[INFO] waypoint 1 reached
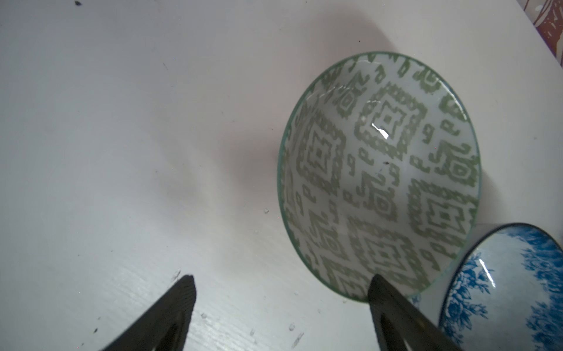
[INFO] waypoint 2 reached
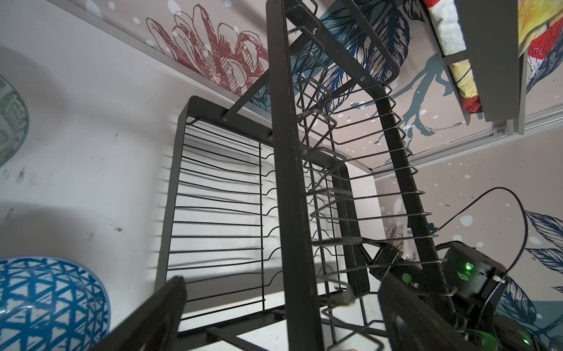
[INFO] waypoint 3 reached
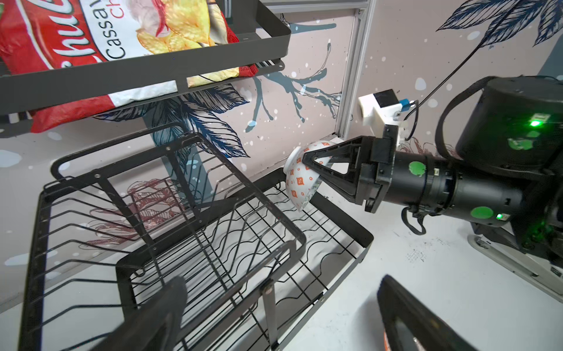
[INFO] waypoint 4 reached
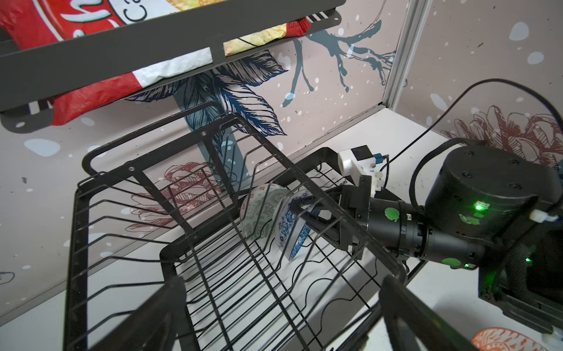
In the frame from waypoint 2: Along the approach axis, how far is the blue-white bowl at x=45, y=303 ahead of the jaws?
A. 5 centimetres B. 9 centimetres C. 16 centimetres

A

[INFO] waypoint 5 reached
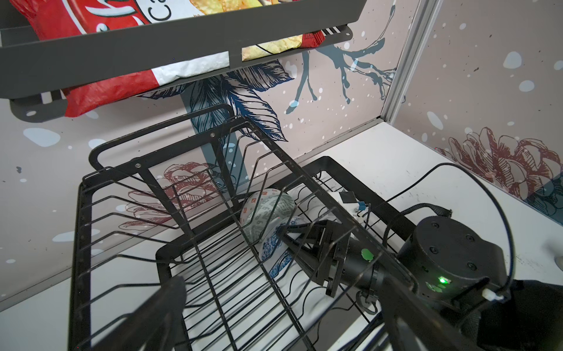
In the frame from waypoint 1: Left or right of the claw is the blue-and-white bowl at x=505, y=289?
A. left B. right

B

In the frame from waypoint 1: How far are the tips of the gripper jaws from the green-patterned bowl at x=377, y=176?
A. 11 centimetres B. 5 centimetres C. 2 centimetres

A

